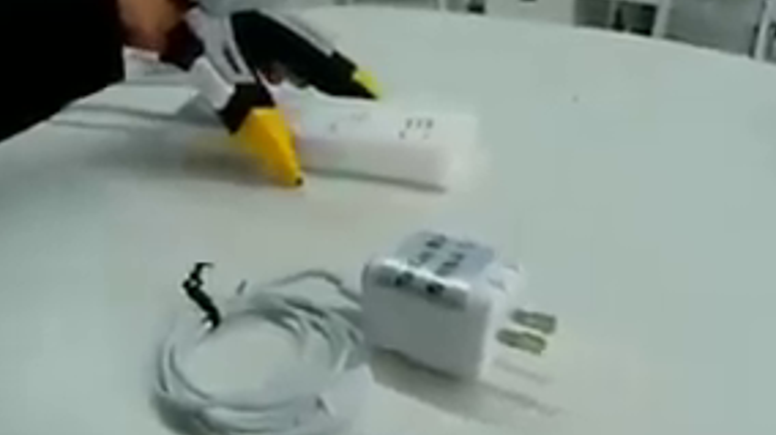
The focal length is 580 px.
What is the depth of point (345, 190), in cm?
35.9
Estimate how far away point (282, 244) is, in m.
0.29
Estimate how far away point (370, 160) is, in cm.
35.9
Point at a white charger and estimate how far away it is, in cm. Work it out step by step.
Pixel: (449, 302)
Edge pixels: (364, 268), (546, 343)
Size in pixels = √((546 − 364)² + (343 − 268)²) = 197 px
Real size ≈ 6.7 cm
Depth = focal length × real size ÷ size in pixels = 580 × 6.7 ÷ 197 = 19.7 cm
